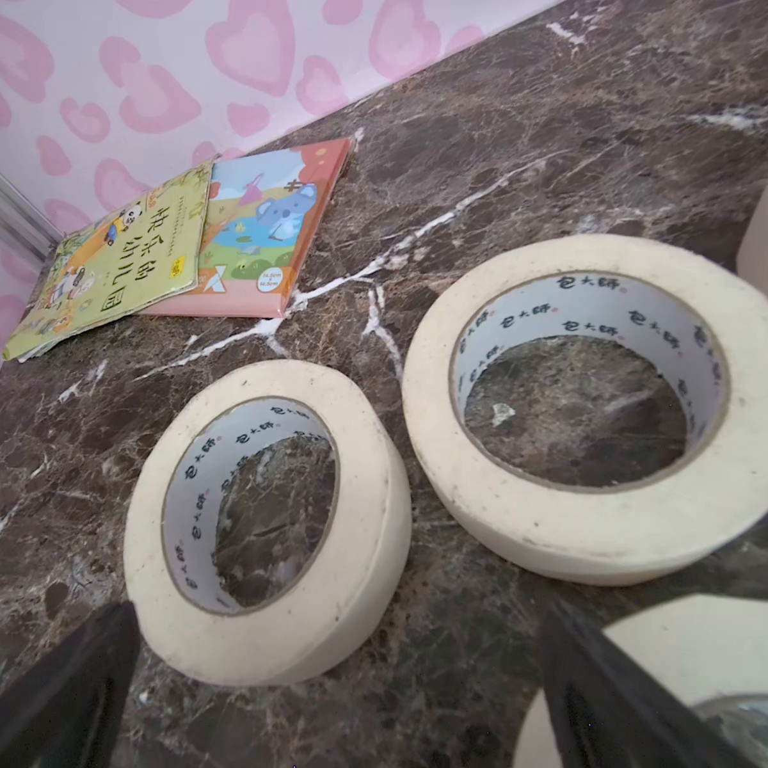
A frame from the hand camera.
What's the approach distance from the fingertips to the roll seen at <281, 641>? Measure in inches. roughly 0.9 in
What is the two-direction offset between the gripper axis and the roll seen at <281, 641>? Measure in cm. left 1.7 cm; down 4.2 cm
